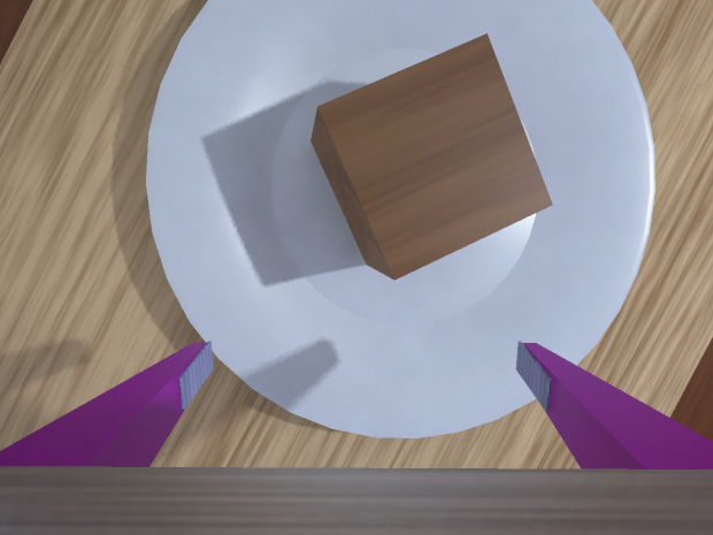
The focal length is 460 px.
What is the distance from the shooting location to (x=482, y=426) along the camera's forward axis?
0.731 ft

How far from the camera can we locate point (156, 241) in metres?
0.175

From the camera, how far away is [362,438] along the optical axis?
8.48 inches

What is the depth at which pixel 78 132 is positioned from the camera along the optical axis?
0.188 metres

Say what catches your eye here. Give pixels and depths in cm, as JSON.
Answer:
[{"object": "plate", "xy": [297, 245], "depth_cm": 19.9}, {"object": "block", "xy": [429, 159], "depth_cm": 14.5}]

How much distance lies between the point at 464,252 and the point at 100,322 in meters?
0.160

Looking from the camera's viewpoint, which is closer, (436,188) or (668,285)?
(436,188)

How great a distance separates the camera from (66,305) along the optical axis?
19.3 cm

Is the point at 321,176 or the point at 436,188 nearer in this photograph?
the point at 436,188

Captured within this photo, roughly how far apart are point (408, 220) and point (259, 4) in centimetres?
10.5

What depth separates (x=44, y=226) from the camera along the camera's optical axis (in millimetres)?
189

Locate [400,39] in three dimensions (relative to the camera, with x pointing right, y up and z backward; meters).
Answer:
(0.019, 0.097, -0.196)

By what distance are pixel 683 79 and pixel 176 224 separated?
0.793 ft

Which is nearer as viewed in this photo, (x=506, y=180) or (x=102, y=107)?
(x=506, y=180)

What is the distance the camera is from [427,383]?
0.665ft

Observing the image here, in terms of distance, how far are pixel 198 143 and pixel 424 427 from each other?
0.487 ft

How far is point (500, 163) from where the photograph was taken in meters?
0.148

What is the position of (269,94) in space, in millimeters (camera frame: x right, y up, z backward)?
(-35, 70, -188)
